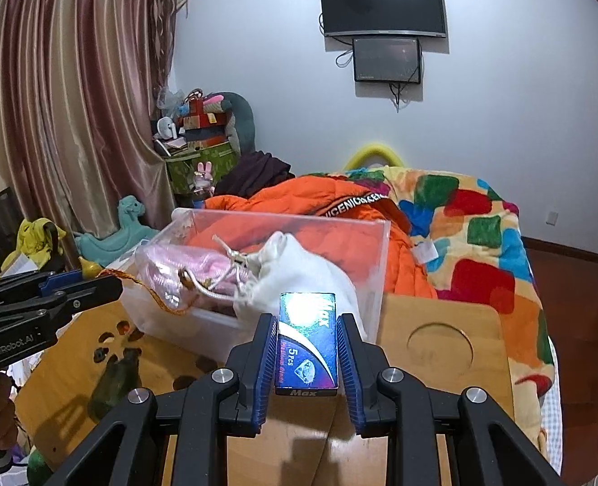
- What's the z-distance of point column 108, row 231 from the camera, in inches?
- Roughly 65.4 in
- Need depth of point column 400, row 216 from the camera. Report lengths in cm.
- Roughly 58.9 cm
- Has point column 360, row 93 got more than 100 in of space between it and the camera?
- Nope
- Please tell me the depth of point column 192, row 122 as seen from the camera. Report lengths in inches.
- Roughly 66.0 in
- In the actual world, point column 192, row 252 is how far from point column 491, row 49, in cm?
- Roughly 183.6 cm
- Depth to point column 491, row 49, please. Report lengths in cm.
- Roughly 102.8 cm
